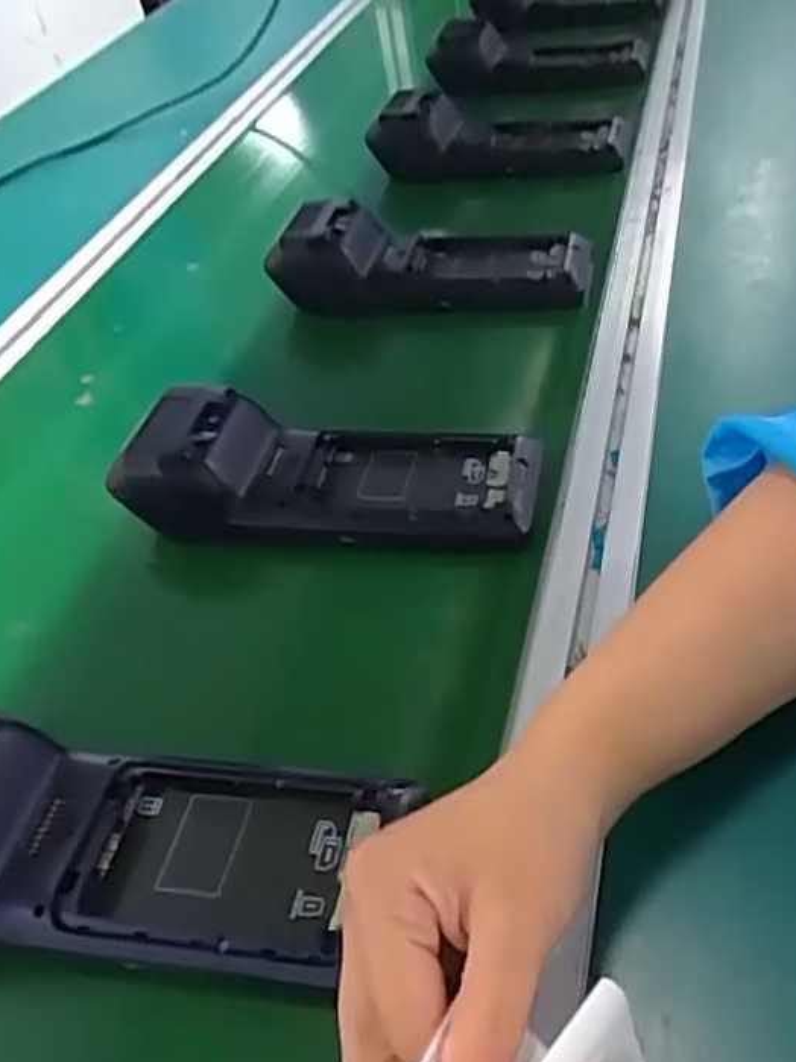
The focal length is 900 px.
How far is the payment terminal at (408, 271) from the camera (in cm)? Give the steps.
Edge pixels: (265, 256), (592, 256)
Actual size: about 23.2 cm
Size in pixels = 592 - 265 = 327 px
Depth = focal length * actual size / size in pixels = 900 * 23.2 / 327 = 63.9 cm
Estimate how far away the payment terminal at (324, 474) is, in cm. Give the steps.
Edge pixels: (113, 463), (541, 471)
Actual size: about 23.0 cm
Size in pixels = sqrt((541 - 113)^2 + (471 - 463)^2) = 428 px
Depth = focal length * actual size / size in pixels = 900 * 23.0 / 428 = 48.4 cm
